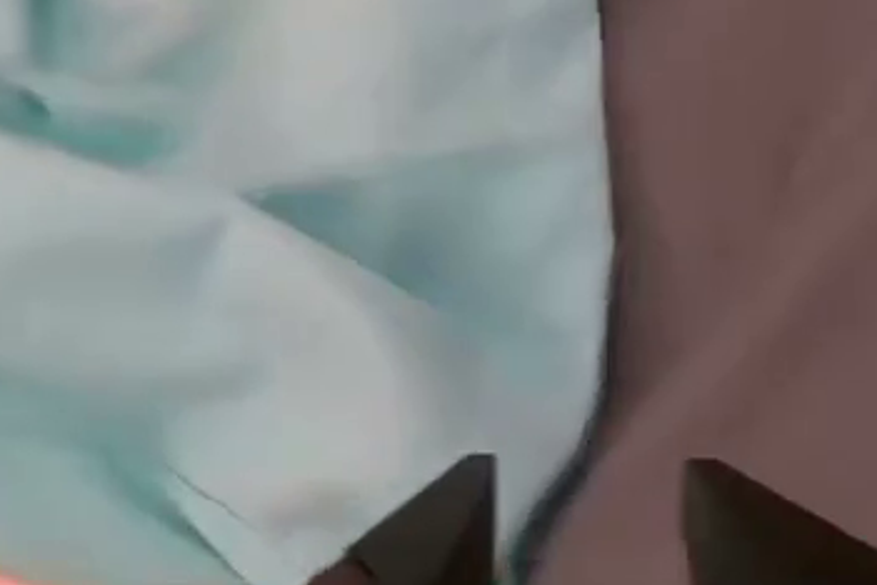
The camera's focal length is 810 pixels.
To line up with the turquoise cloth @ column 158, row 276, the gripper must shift left.
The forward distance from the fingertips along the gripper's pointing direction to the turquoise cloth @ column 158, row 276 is 12.8 centimetres.
